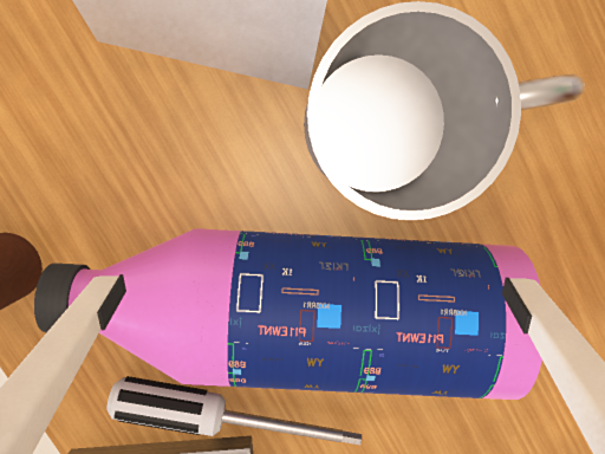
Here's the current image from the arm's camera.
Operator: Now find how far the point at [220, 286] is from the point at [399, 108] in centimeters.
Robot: around 12.0 cm
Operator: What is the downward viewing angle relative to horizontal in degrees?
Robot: around 81°
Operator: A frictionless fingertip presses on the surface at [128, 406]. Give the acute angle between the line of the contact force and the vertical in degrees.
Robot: around 6°
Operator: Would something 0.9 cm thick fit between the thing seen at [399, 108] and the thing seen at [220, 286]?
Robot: yes
